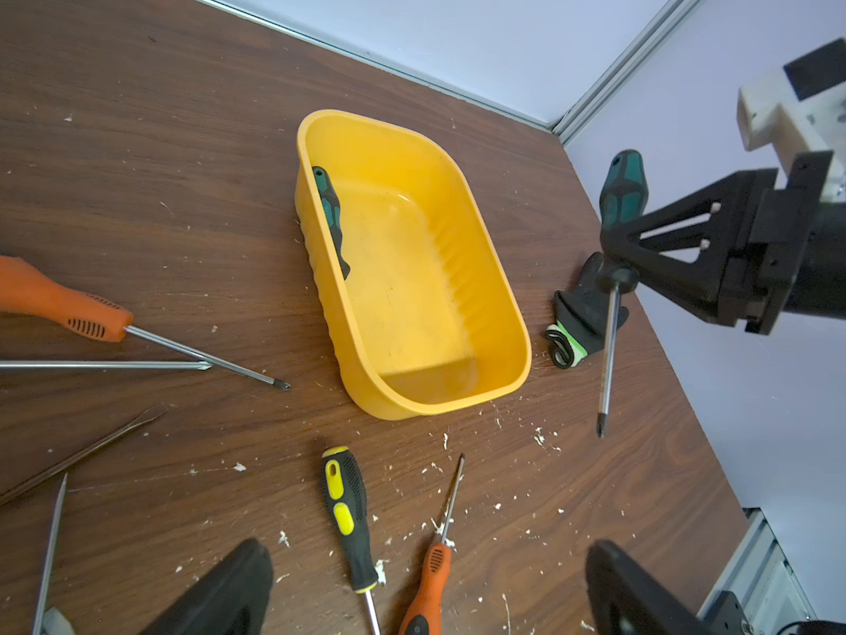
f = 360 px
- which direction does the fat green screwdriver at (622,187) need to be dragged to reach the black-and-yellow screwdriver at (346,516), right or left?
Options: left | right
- left
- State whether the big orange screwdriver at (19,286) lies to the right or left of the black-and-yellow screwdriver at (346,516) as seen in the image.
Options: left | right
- left
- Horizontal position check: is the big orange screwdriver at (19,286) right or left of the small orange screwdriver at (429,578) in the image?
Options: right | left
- left
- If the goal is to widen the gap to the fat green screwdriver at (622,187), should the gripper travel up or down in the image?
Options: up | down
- down
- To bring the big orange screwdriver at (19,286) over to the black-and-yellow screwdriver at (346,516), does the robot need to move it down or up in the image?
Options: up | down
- down
